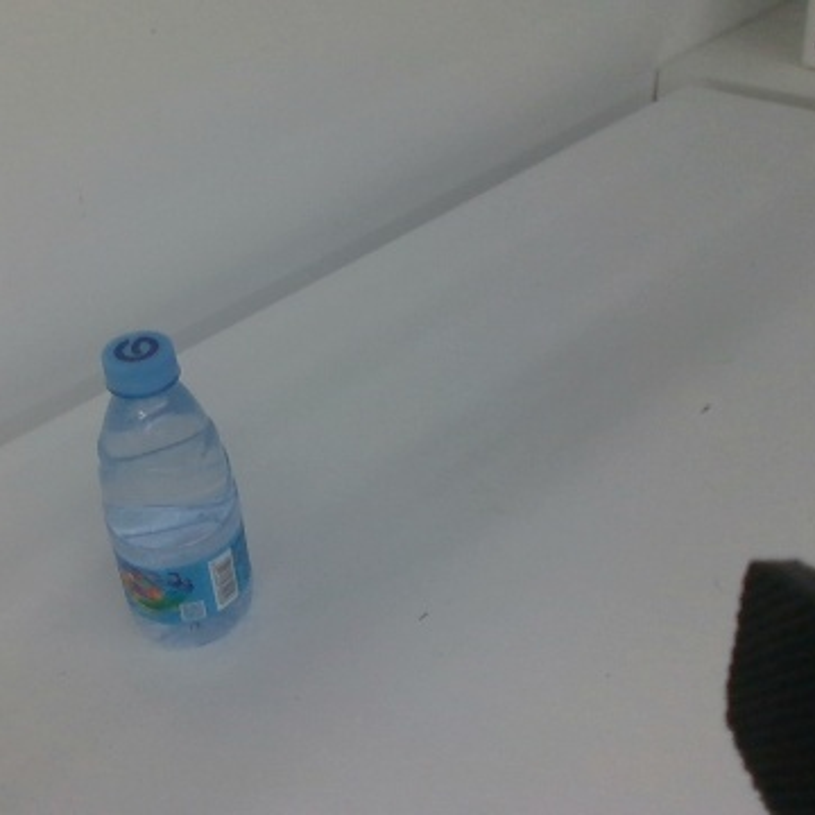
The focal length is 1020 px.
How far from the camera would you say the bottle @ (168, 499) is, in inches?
18.1 inches.
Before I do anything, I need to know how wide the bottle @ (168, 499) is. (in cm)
6.0 centimeters.
